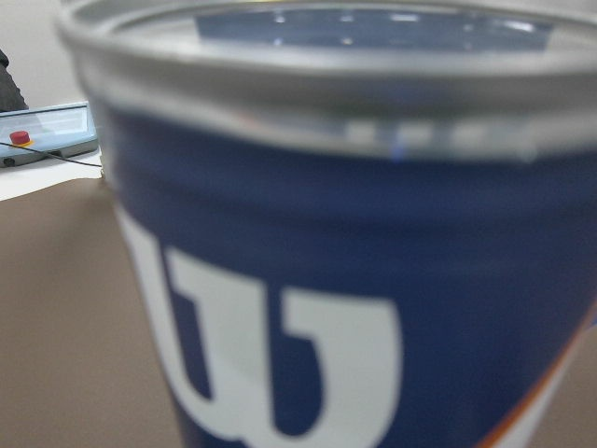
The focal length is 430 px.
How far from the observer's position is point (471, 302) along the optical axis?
0.523 feet

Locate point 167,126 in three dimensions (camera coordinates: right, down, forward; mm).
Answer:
(-63, -48, 208)

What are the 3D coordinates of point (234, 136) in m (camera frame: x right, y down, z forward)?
(-0.027, -0.038, 0.186)

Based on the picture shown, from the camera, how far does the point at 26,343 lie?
0.289 metres

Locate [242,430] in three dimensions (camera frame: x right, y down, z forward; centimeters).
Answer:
(-2.0, 7.4, 15.7)

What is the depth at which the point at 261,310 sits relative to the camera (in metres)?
0.156

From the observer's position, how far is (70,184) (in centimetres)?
47.1

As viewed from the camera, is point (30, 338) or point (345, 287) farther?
point (30, 338)

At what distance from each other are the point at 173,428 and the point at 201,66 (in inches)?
7.62

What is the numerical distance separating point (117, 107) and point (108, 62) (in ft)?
0.109

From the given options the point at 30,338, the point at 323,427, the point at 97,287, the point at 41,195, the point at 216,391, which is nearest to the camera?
the point at 323,427

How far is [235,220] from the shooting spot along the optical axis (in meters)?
0.171

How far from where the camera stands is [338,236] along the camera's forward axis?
0.158 m

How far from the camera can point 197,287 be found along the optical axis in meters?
0.174

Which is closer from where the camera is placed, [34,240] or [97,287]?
[97,287]

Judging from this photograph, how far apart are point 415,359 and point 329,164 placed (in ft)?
0.258

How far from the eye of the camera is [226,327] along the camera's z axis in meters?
0.163

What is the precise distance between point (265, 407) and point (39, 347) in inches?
8.32

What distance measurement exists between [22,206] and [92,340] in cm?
22.3

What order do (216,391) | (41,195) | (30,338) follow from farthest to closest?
(41,195)
(30,338)
(216,391)

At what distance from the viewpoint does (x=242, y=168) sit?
0.585ft

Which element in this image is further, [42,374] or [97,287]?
[97,287]

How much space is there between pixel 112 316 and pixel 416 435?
24.0 centimetres
